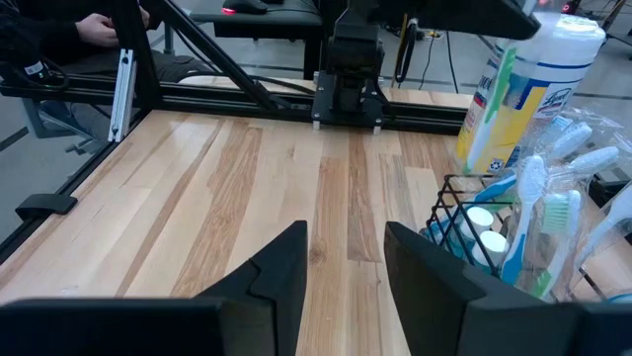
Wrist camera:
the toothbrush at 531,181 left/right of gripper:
right
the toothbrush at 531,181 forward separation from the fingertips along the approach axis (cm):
9.9
